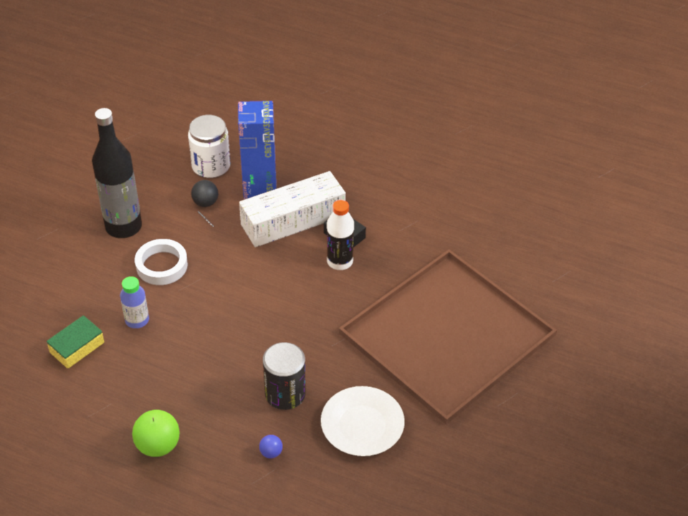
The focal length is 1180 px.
[request] What's the distance to the bottle near <340, 236> from the camera position? In centimeters, please. Round it. Number only.
[reply] 229
[request] How far is the spot at pixel <249, 110> from where the picture was taken? In centimeters, please. Round it. Number only.
[reply] 235
[request] what is distance of the jar near <209, 146> to the camera
In centimeters, please. Round it. Number only.
[reply] 246
[request] Compare the depth of the spot at pixel <60, 26> and the spot at pixel <454, 494>; which is closer to the camera?
[reply] spot at pixel <454, 494>
[request] I need to know: is the spot at pixel <102, 53> over 510 centimeters from the camera? Yes or no?
[reply] No
